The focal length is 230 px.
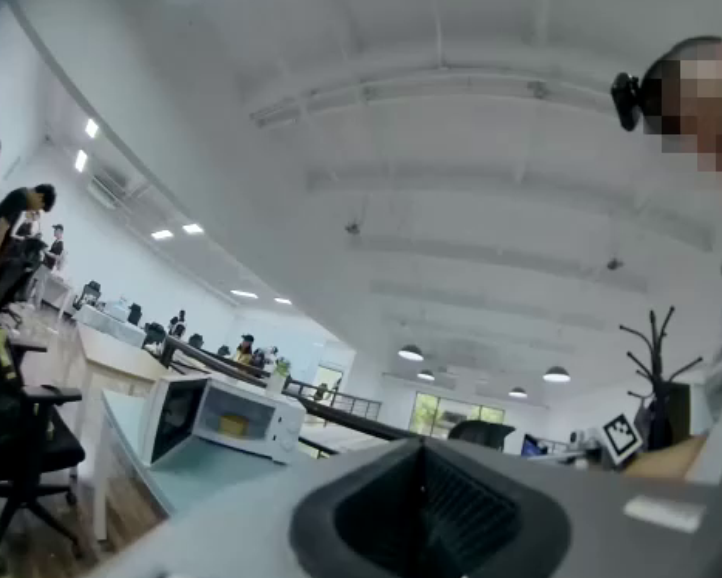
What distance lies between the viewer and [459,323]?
18.360 ft

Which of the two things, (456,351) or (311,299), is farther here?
(456,351)

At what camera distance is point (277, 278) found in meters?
3.632

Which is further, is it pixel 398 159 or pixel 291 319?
pixel 291 319

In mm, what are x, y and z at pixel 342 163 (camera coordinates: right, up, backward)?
(-299, 1745, -3150)

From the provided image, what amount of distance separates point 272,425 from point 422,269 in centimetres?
424.2

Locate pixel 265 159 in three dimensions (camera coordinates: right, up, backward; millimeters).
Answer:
(-1304, 1714, -2965)

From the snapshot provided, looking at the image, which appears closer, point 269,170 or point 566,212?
point 566,212

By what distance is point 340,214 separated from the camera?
4.091 meters

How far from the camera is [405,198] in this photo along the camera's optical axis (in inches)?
131.12

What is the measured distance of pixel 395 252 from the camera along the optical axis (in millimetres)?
4515

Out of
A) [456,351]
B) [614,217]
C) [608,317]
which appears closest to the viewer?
[614,217]

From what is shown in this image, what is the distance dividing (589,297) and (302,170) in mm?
5643

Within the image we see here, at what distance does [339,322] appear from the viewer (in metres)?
5.277

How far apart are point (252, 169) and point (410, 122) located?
1.974 metres

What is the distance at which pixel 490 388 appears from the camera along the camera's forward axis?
611.8 centimetres

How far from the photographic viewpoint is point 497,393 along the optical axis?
19.641ft

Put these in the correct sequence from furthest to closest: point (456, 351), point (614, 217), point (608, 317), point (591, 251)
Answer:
point (456, 351), point (608, 317), point (591, 251), point (614, 217)

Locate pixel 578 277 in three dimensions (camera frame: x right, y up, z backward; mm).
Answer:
(3680, 339, -2952)

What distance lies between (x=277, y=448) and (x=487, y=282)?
4502mm

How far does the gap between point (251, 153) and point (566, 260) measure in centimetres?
486.5

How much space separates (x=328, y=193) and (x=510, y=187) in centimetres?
263.6

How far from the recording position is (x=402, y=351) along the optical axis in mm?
4904
